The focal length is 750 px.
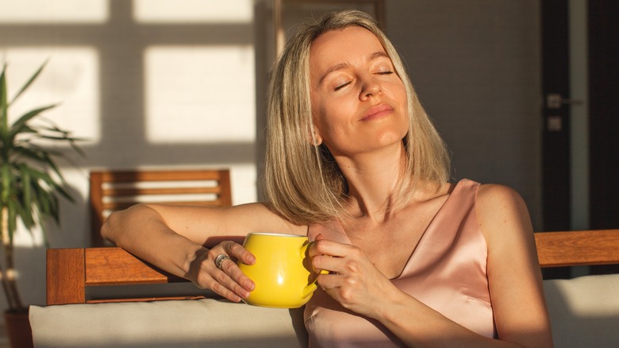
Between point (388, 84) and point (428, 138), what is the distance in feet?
0.59

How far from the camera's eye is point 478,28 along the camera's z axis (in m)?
4.64

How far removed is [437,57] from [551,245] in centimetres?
326

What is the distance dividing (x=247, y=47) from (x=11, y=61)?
4.35 ft

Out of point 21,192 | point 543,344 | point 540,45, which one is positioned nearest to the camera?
point 543,344

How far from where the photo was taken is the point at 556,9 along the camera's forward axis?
4.41 m

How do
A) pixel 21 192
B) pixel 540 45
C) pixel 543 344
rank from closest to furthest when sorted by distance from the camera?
1. pixel 543 344
2. pixel 21 192
3. pixel 540 45

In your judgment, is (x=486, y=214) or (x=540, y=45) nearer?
(x=486, y=214)

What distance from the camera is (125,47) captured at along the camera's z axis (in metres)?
4.29

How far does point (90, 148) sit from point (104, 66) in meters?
0.47

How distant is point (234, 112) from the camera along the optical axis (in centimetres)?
436

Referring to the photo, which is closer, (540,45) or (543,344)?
(543,344)

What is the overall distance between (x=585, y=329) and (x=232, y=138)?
3.16 meters

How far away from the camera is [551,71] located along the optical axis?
14.6 ft

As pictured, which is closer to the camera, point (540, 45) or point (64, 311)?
point (64, 311)

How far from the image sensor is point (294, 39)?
1.57 meters

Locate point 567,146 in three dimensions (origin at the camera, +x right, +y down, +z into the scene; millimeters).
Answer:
(1505, -160, 4383)

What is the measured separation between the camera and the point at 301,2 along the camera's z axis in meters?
4.39

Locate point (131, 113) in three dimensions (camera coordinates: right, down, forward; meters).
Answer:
(-1.02, -0.35, 4.29)

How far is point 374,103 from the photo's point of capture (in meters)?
1.41

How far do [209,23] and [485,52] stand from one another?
5.58ft

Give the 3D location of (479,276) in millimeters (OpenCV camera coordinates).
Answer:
(303, 181, 1333)

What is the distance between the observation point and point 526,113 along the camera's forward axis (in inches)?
184
